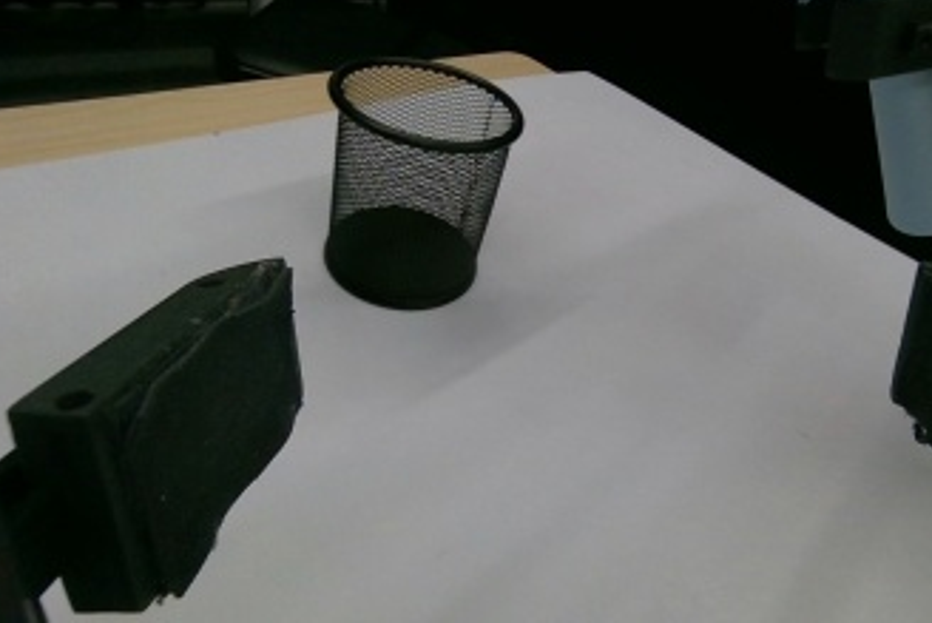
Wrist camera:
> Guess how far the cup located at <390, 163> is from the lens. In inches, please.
The cup located at <390, 163> sits about 10.4 in away.
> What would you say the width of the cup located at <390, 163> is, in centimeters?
roughly 7.6 cm
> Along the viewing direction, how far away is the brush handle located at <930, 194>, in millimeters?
216 mm, roughly.
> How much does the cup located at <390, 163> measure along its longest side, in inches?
Roughly 5.0 in at its longest.
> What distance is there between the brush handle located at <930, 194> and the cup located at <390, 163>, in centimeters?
Around 20.9 cm.
